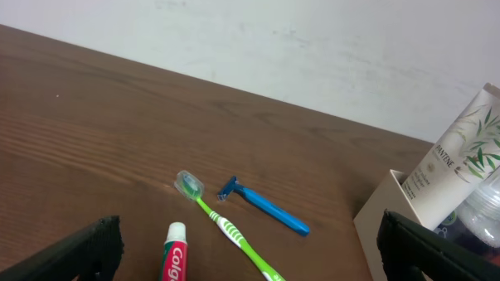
Prompt: If the image's left-right axis were reversed, which side of the white tube at (468, 152) would the red toothpaste tube at (175, 246) be on: right or left?
Response: right

Prompt: Does a band rising from the image's bottom edge touch the white tube at (468, 152) before it touches the red toothpaste tube at (175, 246)?
Response: no

Prompt: Suppose the white tube at (468, 152) gets towed away from the red toothpaste tube at (175, 246). Which side of the white tube at (468, 152) is at the back, left or right?
Response: left

Prompt: If you spun the picture half a turn, which of the red toothpaste tube at (175, 246) or the white tube at (468, 152) would sit higher in the frame?
Response: the red toothpaste tube

